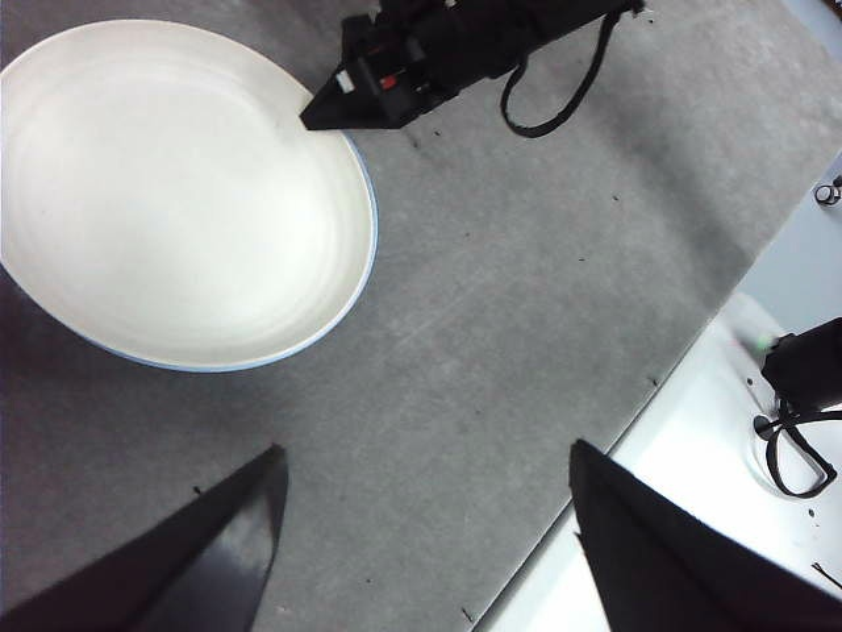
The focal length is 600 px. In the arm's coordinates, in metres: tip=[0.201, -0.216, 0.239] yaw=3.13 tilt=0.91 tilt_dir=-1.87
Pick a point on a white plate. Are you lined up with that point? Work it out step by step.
White plate: at (171, 198)
Where the gripper would land if lowered straight down: (287, 571)
Offset right in the picture ≈ -0.086 m
Offset up in the picture ≈ 0.179 m
Picture right, in the arm's axes = (cos(yaw), sin(yaw)) = (cos(3.13), sin(3.13)) = (-1.000, 0.012)
Picture up, in the arm's axes = (-sin(yaw), cos(yaw)) = (-0.012, -1.000)
Move = offset right × picture right + offset up × picture up = -0.086 × (-1.000, 0.012) + 0.179 × (-0.012, -1.000) = (0.084, -0.180) m
New position = tip + move = (0.201, -0.216) + (0.084, -0.180) = (0.285, -0.396) m
Length of the move = √(0.084² + (-0.180)²) = 0.199 m
Lined up (within 0.02 m)? 0.199 ≥ 0.02, so no
